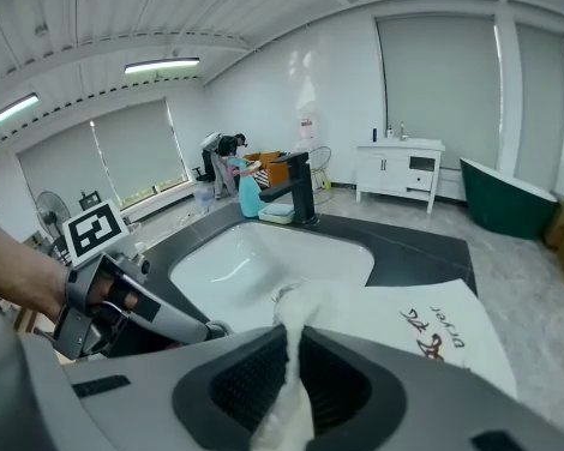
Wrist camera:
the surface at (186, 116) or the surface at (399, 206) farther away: the surface at (186, 116)
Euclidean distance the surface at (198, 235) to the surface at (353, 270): 46 cm
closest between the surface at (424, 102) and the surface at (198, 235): the surface at (198, 235)
